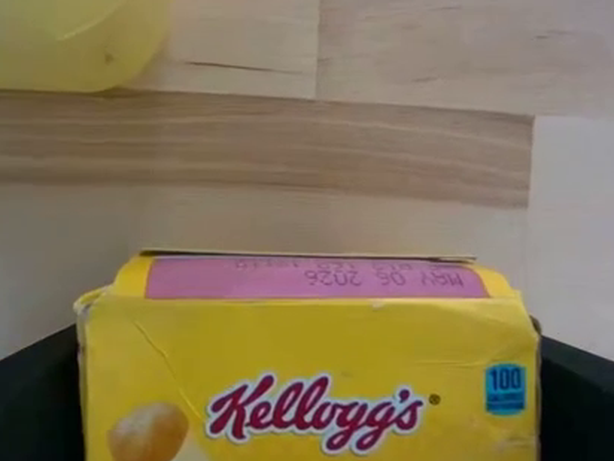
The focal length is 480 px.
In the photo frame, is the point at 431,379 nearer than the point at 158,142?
Yes

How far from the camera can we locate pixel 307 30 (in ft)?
0.376

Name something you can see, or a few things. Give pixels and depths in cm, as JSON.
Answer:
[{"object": "yellow corn cereal box", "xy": [307, 387], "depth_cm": 7.4}]

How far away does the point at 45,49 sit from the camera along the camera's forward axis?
10.4 cm

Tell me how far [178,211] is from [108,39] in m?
0.041

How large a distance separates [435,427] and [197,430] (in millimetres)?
37

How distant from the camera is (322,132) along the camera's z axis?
11.5 centimetres

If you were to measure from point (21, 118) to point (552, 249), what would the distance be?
0.425 ft

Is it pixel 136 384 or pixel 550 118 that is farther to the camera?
pixel 550 118

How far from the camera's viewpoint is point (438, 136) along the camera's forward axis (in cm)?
11.9

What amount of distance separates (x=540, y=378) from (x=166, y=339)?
0.197 ft

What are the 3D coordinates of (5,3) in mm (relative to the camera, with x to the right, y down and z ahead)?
(-69, -52, 104)

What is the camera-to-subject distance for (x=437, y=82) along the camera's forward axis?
0.390 ft

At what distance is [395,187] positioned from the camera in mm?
118

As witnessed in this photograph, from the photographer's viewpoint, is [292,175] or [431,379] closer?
[431,379]

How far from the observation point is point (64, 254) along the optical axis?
0.351ft

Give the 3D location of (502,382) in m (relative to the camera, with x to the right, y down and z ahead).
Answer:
(0.030, 0.024, 0.078)

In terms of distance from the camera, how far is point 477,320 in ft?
0.257
